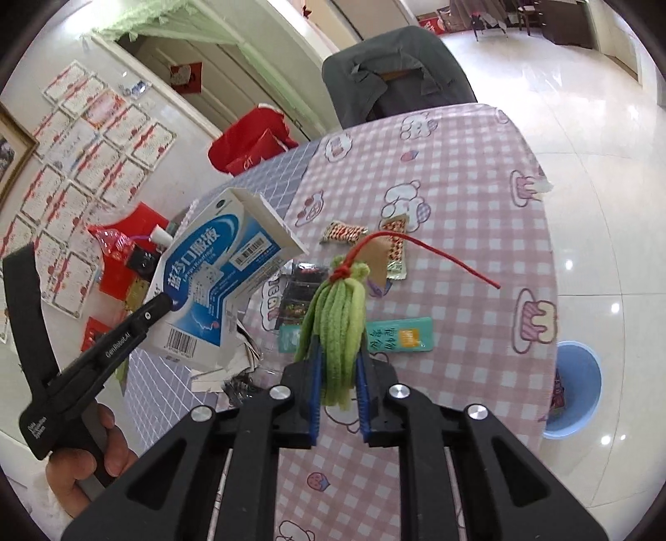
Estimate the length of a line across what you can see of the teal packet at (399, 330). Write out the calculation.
Actual size: about 2.9 cm
Edge pixels: (399, 319), (400, 351)
Size in pixels = sqrt((400 - 399)^2 + (351 - 319)^2) = 32 px
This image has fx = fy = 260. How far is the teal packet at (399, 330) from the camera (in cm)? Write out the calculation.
Depth = focal length * actual size / size in pixels = 260 * 2.9 / 32 = 23.6 cm
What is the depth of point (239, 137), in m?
0.963
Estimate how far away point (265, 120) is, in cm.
85.3
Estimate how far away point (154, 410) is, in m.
0.428
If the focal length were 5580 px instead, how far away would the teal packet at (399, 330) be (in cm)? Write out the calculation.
Depth = focal length * actual size / size in pixels = 5580 * 2.9 / 32 = 505.7 cm
